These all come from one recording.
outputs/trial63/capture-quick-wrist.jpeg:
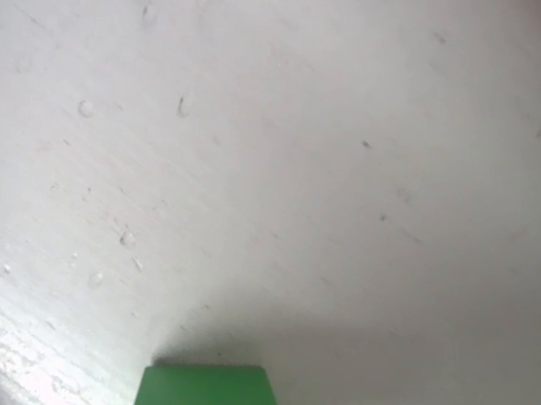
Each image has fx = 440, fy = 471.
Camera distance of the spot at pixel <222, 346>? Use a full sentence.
Looking through the camera, the spot at pixel <222, 346> is about 0.111 metres away.
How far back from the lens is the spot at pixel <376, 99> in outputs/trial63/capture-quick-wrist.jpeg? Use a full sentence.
The spot at pixel <376, 99> in outputs/trial63/capture-quick-wrist.jpeg lies at roughly 0.111 metres from the camera.
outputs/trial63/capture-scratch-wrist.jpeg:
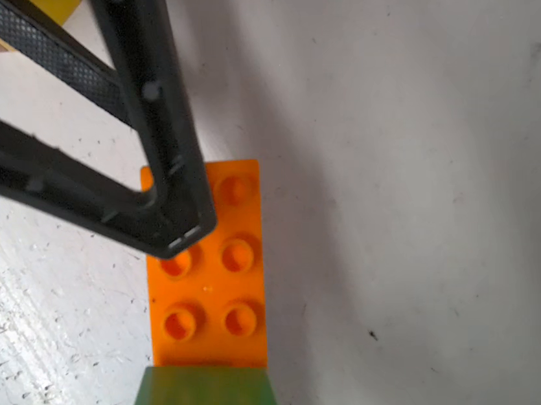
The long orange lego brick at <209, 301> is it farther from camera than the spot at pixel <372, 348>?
No
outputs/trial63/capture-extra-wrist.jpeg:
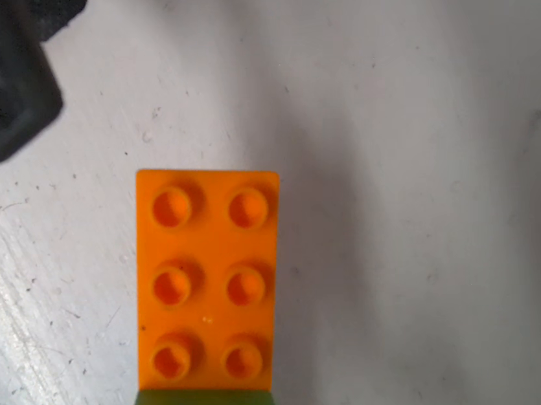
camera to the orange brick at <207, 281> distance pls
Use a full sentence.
From where the picture was taken, the orange brick at <207, 281> is about 0.090 metres away.
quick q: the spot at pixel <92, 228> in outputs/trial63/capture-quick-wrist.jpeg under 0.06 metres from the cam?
No
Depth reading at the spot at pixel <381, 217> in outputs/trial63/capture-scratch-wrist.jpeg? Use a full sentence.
From the look of it, the spot at pixel <381, 217> in outputs/trial63/capture-scratch-wrist.jpeg is 0.184 metres from the camera.
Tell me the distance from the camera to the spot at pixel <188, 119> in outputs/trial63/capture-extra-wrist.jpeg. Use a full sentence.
The scene depth at the spot at pixel <188, 119> in outputs/trial63/capture-extra-wrist.jpeg is 0.138 metres.
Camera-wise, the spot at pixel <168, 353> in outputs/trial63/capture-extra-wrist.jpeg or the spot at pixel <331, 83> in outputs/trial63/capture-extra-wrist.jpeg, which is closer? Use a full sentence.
Of the spot at pixel <168, 353> in outputs/trial63/capture-extra-wrist.jpeg and the spot at pixel <331, 83> in outputs/trial63/capture-extra-wrist.jpeg, the camera is closer to the spot at pixel <168, 353> in outputs/trial63/capture-extra-wrist.jpeg.
